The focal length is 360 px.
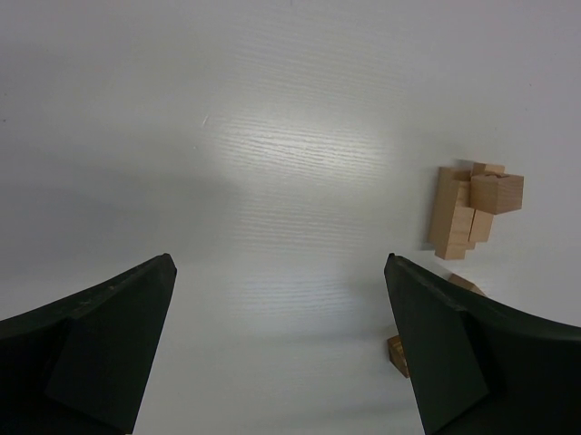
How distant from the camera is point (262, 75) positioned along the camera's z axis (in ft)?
0.872

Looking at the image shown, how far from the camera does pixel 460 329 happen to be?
0.266ft

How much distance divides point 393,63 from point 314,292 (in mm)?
210

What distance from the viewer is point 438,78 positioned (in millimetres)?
315

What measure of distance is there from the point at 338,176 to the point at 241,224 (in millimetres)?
92

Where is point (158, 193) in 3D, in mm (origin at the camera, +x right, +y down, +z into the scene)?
(-100, -18, 261)

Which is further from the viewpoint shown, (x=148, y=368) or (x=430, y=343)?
(x=148, y=368)

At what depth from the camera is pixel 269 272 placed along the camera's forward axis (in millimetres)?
306

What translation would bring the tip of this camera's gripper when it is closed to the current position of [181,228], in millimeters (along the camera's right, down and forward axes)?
(-80, -10, 124)

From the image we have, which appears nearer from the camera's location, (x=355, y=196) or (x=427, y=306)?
(x=427, y=306)

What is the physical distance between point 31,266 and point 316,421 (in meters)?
0.296

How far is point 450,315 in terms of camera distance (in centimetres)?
8.6

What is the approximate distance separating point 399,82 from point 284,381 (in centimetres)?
29.3

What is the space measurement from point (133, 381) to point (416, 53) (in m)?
0.313

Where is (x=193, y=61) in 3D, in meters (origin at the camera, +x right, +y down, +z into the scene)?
(-0.070, -0.110, 0.248)

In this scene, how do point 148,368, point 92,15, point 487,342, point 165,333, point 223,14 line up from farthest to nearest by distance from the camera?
point 165,333
point 223,14
point 92,15
point 148,368
point 487,342

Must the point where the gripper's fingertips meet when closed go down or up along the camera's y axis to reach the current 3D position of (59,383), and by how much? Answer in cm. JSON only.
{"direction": "down", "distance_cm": 1.8}

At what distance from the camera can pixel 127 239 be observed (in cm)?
26.2

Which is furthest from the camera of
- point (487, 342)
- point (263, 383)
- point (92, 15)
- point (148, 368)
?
point (263, 383)

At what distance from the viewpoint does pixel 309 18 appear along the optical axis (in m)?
0.267

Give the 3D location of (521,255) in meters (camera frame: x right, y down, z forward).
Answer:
(0.262, 0.043, 0.406)

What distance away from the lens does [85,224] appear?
0.250m

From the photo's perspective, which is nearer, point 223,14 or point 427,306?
point 427,306

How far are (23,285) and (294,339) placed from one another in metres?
0.218

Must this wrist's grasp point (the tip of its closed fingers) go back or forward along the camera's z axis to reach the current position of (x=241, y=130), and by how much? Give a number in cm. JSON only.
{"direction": "forward", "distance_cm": 12.1}

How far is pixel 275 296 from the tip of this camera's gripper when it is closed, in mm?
172

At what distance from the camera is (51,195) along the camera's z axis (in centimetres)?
23.9
